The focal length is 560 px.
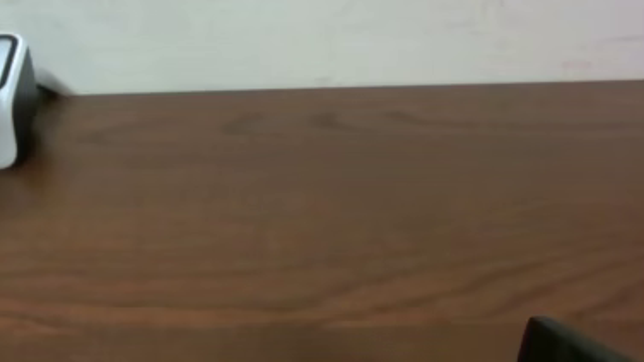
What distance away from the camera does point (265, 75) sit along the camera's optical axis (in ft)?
1.97

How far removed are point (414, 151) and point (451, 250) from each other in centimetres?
13.7

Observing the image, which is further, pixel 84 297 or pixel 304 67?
pixel 304 67

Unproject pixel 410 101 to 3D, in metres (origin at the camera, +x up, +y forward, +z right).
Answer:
(0.082, 0.596, 0.089)

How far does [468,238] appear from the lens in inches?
15.82

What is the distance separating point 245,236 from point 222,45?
0.27 m

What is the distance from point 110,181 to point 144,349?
182 mm

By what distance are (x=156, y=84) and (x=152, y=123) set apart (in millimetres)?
80

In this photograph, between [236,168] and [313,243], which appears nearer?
[313,243]

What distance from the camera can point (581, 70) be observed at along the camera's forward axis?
65.9 cm

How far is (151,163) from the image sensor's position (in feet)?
1.52

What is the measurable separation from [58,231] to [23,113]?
0.472 ft

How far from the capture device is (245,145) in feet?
1.63

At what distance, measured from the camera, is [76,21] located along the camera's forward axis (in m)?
0.54

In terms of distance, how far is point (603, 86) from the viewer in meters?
0.65

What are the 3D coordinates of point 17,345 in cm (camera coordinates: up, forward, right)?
(-9.3, 28.7, -17.0)

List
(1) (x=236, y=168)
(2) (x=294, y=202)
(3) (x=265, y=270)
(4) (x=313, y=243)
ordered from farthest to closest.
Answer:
(1) (x=236, y=168) > (2) (x=294, y=202) > (4) (x=313, y=243) > (3) (x=265, y=270)

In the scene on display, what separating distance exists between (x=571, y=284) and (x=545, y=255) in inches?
1.11

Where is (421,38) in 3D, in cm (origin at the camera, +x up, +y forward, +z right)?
(15.1, 60.8, 10.1)

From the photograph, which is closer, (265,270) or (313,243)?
(265,270)

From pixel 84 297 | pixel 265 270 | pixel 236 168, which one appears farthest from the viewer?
pixel 236 168

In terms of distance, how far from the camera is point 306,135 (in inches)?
20.37

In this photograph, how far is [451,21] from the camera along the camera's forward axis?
605 millimetres
